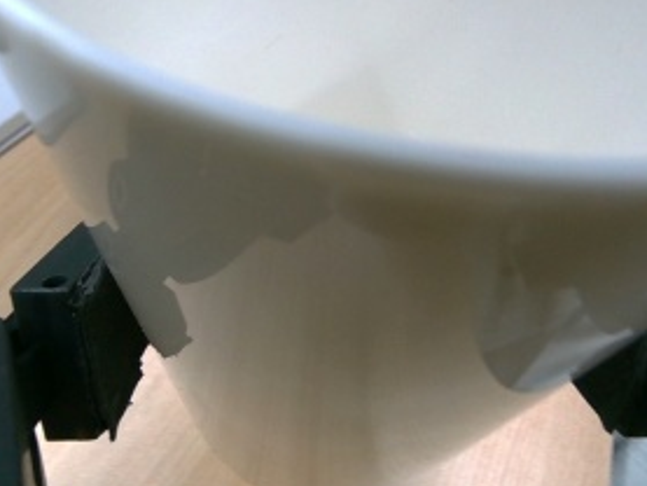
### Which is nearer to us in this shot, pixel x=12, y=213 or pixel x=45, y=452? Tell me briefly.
The closer one is pixel x=45, y=452.

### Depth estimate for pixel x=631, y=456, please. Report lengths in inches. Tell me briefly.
Roughly 7.4 in from the viewpoint.

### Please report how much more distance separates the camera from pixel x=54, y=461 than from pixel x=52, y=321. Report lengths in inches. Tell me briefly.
Pixel x=54, y=461 is 3.9 in farther back.

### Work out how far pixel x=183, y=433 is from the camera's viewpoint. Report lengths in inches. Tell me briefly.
Its depth is about 7.1 in.

